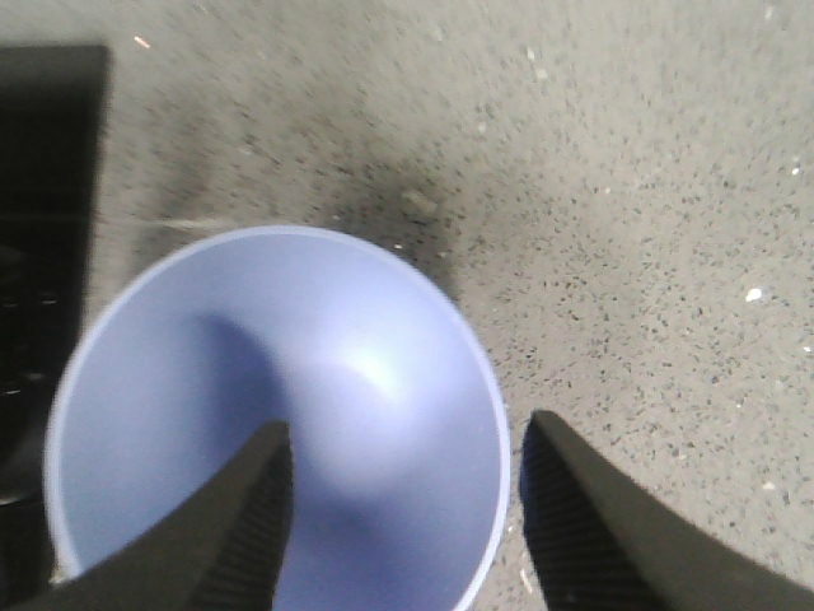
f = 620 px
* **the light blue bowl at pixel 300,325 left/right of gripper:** left
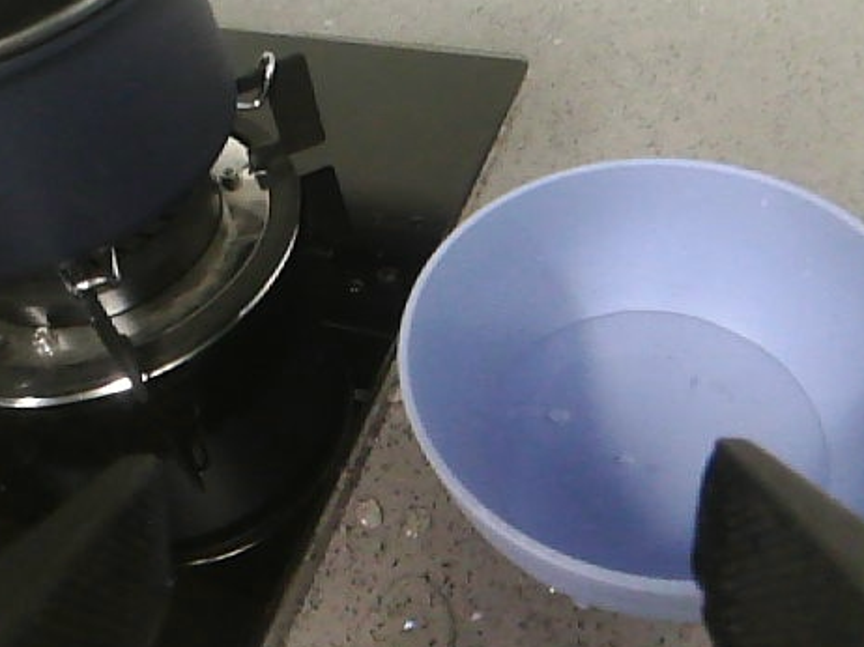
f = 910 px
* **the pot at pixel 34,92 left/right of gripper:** left
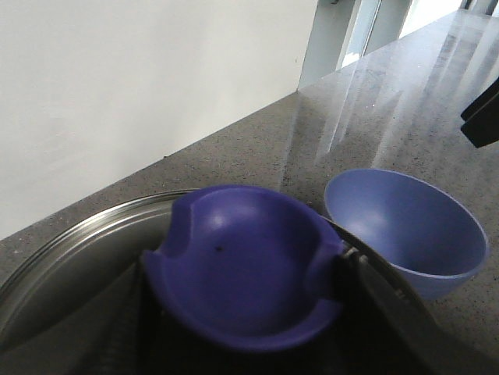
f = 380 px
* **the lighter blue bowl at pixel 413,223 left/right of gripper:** right
